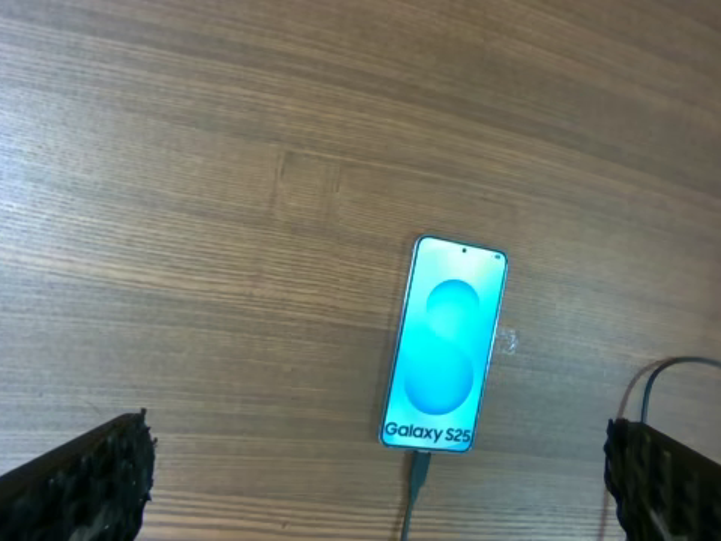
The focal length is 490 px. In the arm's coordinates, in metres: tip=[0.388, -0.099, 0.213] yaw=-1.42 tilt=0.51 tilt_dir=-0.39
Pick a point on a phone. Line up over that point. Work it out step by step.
Phone: pixel (458, 271)
Going straight down, the gripper lands at: (287, 315)
Error right in the picture ~ 0.117 m
Error up in the picture ~ 0.030 m
Picture right, in the arm's axes = (cos(yaw), sin(yaw)) = (cos(-1.42), sin(-1.42)) = (0.150, -0.989)
Picture up, in the arm's axes = (-sin(yaw), cos(yaw)) = (0.989, 0.150)
Move = error right * picture right + error up * picture up = 0.117 * (0.150, -0.989) + 0.030 * (0.989, 0.150) = (0.047, -0.111) m
Target = tip + move = (0.388, -0.099) + (0.047, -0.111) = (0.435, -0.210) m
Distance to move = sqrt(0.047**2 + (-0.111)**2) = 0.121 m
Lined up already (within 0.02 m)? 0.121 >= 0.02, so no
